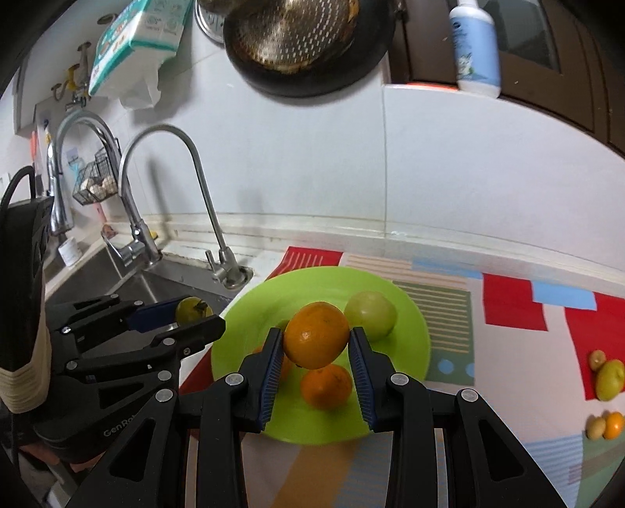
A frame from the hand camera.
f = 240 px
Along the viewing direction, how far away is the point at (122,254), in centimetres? 39.3
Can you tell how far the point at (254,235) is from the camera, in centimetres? 41.9
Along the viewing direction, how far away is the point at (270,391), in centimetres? 7.9
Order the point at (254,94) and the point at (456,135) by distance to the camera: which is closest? point at (456,135)
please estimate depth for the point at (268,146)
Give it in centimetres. 32.1
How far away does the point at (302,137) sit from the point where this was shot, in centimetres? 29.6
